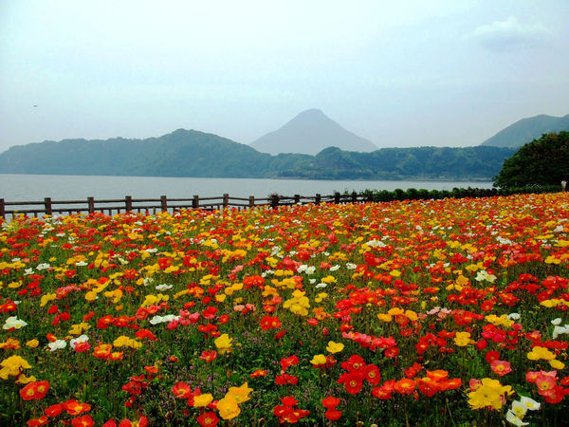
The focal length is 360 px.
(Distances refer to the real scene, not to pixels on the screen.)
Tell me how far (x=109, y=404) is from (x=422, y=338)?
2.18 m

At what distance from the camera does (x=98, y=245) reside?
5586 millimetres

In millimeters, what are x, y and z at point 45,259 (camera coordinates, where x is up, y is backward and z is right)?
(-757, -5953, -3928)

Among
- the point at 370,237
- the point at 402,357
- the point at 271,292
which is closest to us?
the point at 402,357

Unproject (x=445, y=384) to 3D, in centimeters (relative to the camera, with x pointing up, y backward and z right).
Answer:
(-91, -192, 85)

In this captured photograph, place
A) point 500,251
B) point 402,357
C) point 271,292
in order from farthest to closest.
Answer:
point 500,251 > point 271,292 > point 402,357

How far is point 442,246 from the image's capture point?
5.31 meters

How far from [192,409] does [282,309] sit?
1637 mm

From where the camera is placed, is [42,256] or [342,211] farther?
[342,211]

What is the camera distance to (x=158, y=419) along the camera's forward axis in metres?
2.36

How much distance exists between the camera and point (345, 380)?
210 cm

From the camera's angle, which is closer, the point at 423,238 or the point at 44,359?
the point at 44,359

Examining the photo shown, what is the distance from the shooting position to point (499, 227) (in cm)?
662

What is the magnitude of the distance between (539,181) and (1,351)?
2242 inches

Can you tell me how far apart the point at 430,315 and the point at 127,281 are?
3627 millimetres

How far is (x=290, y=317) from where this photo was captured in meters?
3.71

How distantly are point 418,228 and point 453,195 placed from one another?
21806 mm

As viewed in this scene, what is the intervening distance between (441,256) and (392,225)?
3.52 m

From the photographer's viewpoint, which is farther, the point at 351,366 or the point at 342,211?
the point at 342,211

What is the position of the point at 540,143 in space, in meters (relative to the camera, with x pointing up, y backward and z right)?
(9.40, -48.75, 34.46)

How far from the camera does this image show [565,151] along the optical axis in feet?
153

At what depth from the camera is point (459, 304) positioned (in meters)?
3.79

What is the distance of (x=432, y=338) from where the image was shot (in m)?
2.73
